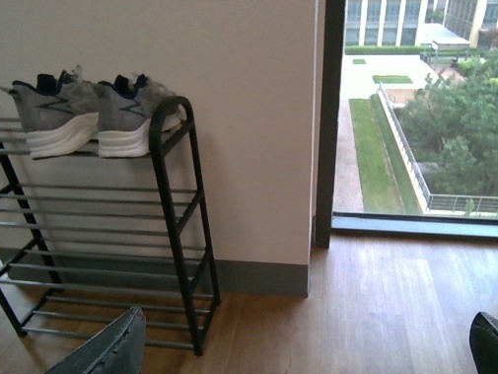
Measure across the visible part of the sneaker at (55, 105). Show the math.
Actual size ≈ 14.1 cm
Opposite edges: (42, 74), (74, 151)
Size in the image = √((74 − 42)² + (151 − 74)²) = 83 px
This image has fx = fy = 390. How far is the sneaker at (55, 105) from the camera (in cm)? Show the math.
Distance = focal length × actual size ÷ size in the image = 390 × 14.1 ÷ 83 = 66.3 cm
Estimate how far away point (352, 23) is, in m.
1.067
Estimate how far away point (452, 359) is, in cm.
92.2
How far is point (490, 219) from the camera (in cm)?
136.5
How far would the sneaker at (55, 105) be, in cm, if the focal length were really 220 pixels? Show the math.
Distance = focal length × actual size ÷ size in the image = 220 × 14.1 ÷ 83 = 37.4 cm
